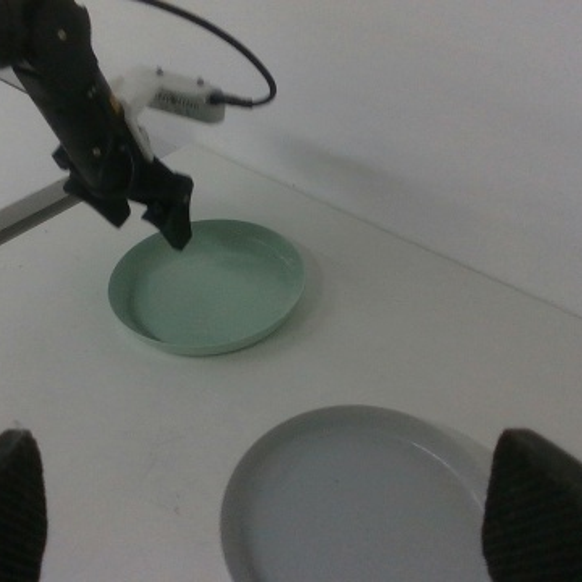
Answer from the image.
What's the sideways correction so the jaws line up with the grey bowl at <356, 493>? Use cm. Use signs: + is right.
+8.2
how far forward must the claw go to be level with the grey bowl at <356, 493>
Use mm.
332
